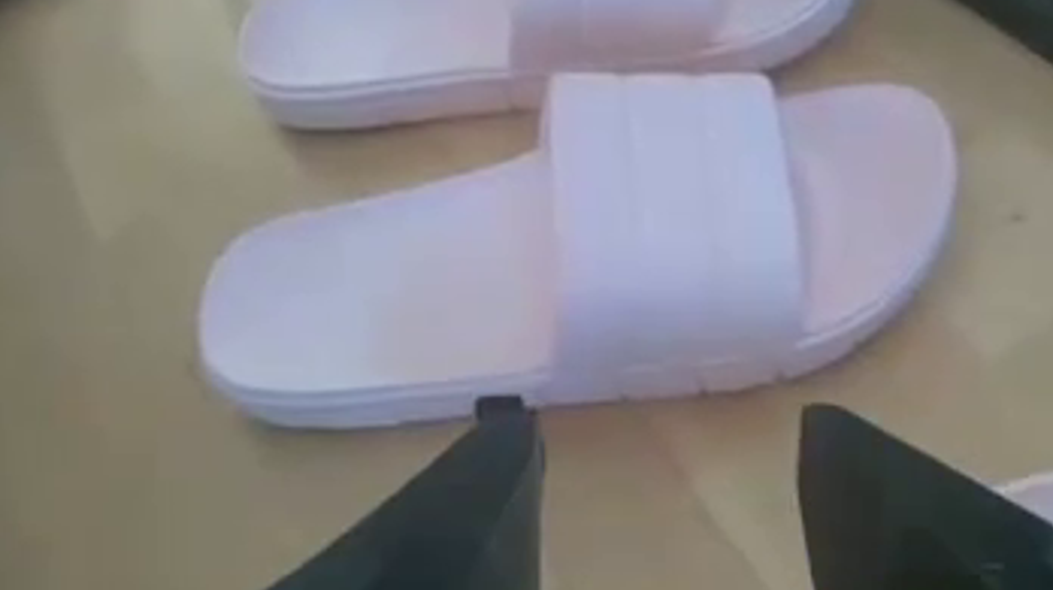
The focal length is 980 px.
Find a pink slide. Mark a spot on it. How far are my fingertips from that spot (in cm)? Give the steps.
Where the fingertips would meet: at (686, 458), depth ≈ 10.9 cm
Pink slide: at (676, 255), depth ≈ 27.7 cm
Ahead = object depth − fingertip depth = 27.7 − 10.9 = 16.8 cm
Right of the fingertips ≈ 1.4 cm
Down from the fingertips ≈ -2.9 cm
Straight-line distance = √(ahead² + right² + down²) = √(16.8² + 1.4² + (-2.9)²) = 17.1 cm
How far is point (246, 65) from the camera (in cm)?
40.8
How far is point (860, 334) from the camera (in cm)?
29.3
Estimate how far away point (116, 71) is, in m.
0.47
